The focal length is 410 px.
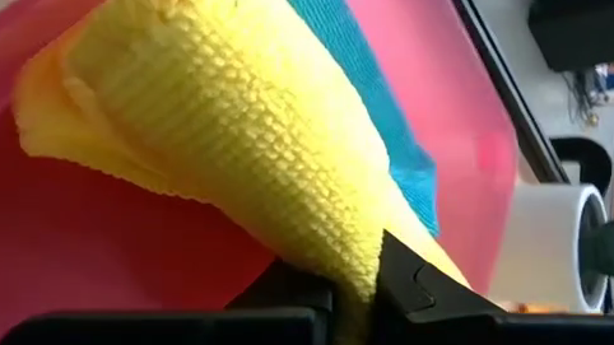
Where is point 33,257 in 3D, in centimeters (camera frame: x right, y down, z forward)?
(-8.0, 2.5, 12.1)

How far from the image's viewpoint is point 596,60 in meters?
2.990

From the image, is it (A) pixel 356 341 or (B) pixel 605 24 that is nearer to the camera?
(A) pixel 356 341

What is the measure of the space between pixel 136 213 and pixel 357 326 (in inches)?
3.79

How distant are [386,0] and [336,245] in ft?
0.694

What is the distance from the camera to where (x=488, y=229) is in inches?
13.09

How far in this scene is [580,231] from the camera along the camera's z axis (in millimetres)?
309

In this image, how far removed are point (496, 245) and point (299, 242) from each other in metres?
0.301

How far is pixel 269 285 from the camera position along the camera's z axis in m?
0.066

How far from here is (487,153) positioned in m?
0.336

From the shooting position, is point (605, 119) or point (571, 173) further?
point (605, 119)

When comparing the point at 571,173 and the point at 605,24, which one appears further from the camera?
the point at 605,24

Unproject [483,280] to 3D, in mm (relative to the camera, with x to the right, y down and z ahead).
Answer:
(139, 85, 328)

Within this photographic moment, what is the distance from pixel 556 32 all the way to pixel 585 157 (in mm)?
3035

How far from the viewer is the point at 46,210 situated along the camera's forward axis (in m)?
0.123

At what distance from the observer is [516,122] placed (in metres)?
0.382

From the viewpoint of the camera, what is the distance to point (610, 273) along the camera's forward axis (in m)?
0.297
